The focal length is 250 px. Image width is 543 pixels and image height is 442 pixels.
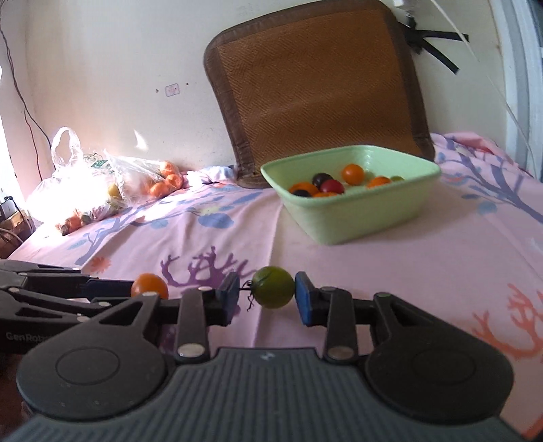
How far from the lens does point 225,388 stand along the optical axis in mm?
44

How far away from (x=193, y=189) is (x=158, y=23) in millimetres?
383

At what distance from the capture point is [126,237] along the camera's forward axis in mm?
322

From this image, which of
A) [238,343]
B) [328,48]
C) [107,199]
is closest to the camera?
[238,343]

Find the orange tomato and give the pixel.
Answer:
[149, 286]

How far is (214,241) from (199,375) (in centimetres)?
22.6

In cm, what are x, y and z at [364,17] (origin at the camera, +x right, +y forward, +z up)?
(17.7, 31.7, 35.3)

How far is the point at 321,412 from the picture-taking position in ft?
0.120

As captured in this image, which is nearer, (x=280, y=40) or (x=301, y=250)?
(x=301, y=250)

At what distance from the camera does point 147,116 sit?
0.497m

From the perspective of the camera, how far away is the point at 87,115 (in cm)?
51.3

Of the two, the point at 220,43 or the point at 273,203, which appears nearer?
the point at 273,203

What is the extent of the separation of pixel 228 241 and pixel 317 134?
11.20 inches

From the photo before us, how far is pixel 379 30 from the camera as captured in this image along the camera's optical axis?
322mm

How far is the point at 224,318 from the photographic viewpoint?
0.094 metres

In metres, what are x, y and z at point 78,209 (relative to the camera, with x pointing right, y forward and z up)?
(-0.398, 0.434, 0.017)

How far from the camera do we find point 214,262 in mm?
235

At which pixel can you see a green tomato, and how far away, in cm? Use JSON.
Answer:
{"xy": [273, 287], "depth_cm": 13.3}

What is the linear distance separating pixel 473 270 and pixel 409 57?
391 mm
